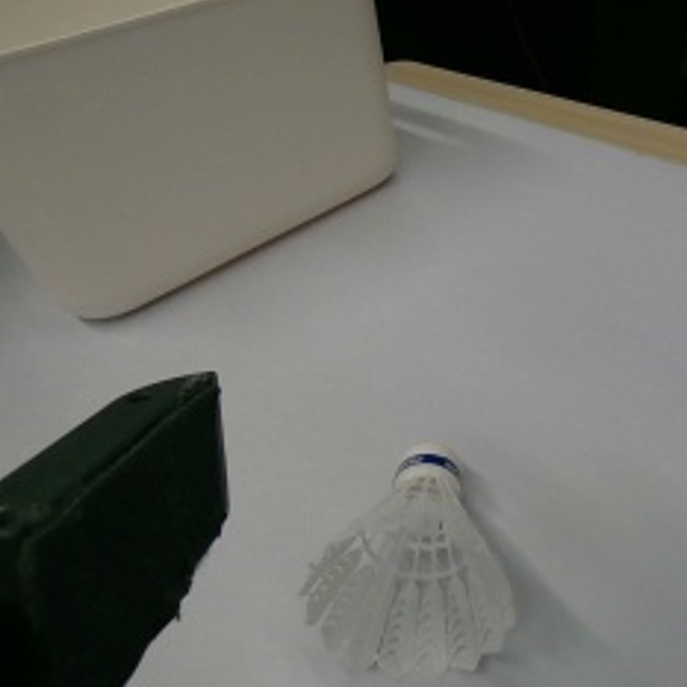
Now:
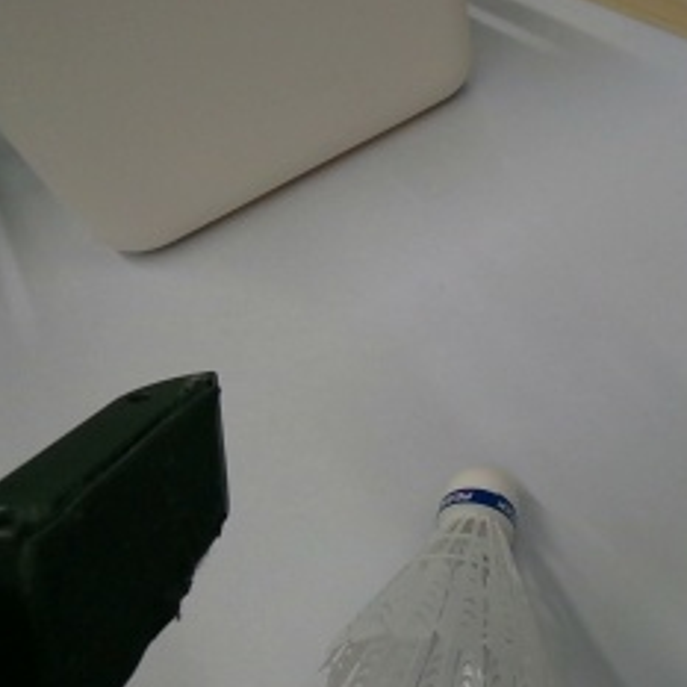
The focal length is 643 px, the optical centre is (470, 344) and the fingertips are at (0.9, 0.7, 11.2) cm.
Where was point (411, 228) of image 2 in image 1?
[354, 283]
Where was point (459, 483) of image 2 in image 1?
[411, 453]
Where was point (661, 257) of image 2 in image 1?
[573, 290]
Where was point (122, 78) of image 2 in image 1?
[101, 162]
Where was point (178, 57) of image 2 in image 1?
[150, 145]
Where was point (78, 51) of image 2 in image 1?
[66, 140]
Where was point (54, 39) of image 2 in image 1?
[47, 131]
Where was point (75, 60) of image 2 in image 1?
[63, 147]
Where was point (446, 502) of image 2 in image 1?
[401, 468]
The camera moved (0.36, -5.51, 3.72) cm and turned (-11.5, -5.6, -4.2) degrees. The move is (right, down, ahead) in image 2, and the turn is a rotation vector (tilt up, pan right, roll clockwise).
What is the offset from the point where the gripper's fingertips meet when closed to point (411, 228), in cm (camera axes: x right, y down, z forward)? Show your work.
In image 1: (354, 283)
Lens distortion: small
With the camera's turn undone = (354, 283) rotated by (11.5, 5.6, 4.2) degrees = (424, 144)
Parallax in y = 144 - 228 = -84 px
Pixels from centre = 144 - 344 = -200 px
Depth = (focal length × move down - pixels from centre × move ahead) / parallax = (643 × (-5.51) - (-200) × 3.72) / (-84) = (-3542.93 - (-744)) / (-84) = -2798.93 / (-84) = 33.3 cm
Right of the camera = (x - centre x) × depth / focal length = (411 - 470) × 33.3 / 643 = -3.1 cm
Down from the camera = (y - centre y) × depth / focal length = (228 - 344) × 33.3 / 643 = -6.0 cm
From the fingertips = (right, down, depth) - fingertips = (-3.1, -6.0, 33.3) - (0.9, 0.7, 11.2) = (-4.0, -6.7, 22.1) cm
Is that point where the fingertips would close? no
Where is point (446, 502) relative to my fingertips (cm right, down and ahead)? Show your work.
In image 1: (401, 468)
Lens distortion: small
With the camera's turn undone = (401, 468) rotated by (11.5, 5.6, 4.2) degrees = (461, 334)
Parallax in y = 334 - 502 = -168 px
Pixels from centre = 334 - 344 = -10 px
Depth = (focal length × move down - pixels from centre × move ahead) / parallax = (643 × (-5.51) - (-10) × 3.72) / (-168) = (-3542.93 - (-37.2)) / (-168) = -3505.73 / (-168) = 20.9 cm
Right of the camera = (x - centre x) × depth / focal length = (446 - 470) × 20.9 / 643 = -0.8 cm
Down from the camera = (y - centre y) × depth / focal length = (502 - 344) × 20.9 / 643 = 5.1 cm
From the fingertips = (right, down, depth) - fingertips = (-0.8, 5.1, 20.9) - (0.9, 0.7, 11.2) = (-1.7, 4.4, 9.7) cm
Is that point where the fingertips would close? no
